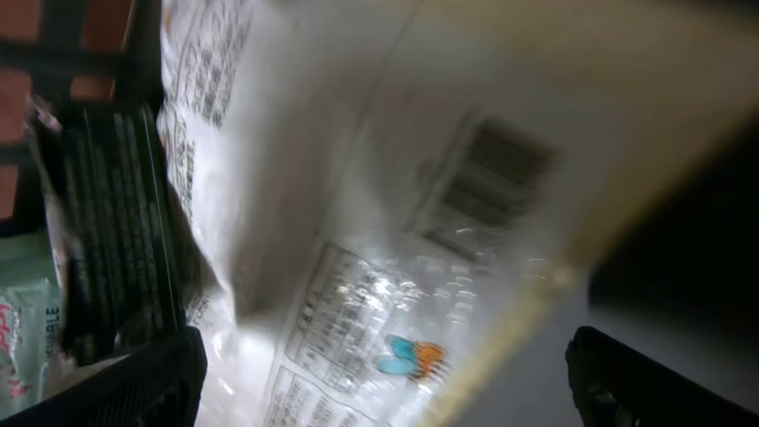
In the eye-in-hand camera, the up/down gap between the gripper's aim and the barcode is 4.5 centimetres up.
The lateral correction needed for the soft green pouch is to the left.
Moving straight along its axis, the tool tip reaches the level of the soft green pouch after 3.3 centimetres.
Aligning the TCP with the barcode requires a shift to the right.
